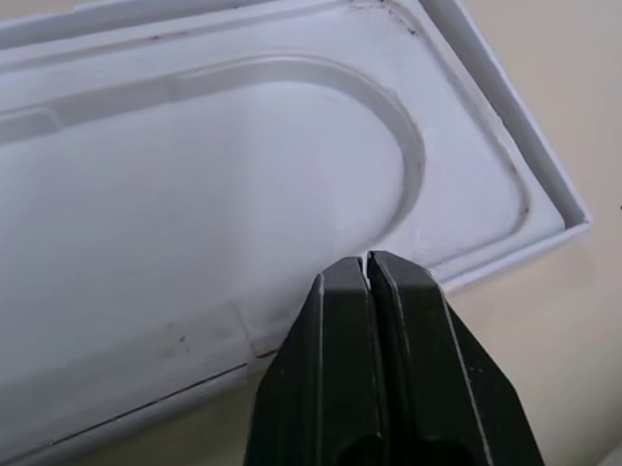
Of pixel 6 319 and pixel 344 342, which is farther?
pixel 6 319

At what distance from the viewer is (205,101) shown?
0.417 ft

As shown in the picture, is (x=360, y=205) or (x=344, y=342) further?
(x=360, y=205)

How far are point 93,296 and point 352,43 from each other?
8.7cm

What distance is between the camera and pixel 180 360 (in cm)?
9.6

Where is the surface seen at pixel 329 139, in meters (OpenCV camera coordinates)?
(0.005, -0.022, 0.128)

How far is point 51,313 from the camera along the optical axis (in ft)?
0.326

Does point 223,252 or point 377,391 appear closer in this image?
point 377,391

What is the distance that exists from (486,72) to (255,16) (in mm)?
61

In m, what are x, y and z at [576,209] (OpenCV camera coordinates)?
(0.060, -0.005, 0.120)

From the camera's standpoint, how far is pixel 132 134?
0.121 meters

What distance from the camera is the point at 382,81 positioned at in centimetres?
13.3

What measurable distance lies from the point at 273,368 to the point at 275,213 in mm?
53

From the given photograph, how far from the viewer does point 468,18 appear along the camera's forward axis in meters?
0.143

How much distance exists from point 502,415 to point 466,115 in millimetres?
90

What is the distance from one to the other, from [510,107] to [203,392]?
0.326 feet

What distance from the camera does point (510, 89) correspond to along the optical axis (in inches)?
5.25

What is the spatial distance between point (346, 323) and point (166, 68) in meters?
0.083

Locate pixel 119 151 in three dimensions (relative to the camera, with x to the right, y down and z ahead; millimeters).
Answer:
(-42, -18, 119)

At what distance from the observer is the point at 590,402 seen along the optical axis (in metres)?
0.125

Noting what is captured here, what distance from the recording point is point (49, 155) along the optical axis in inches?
4.57
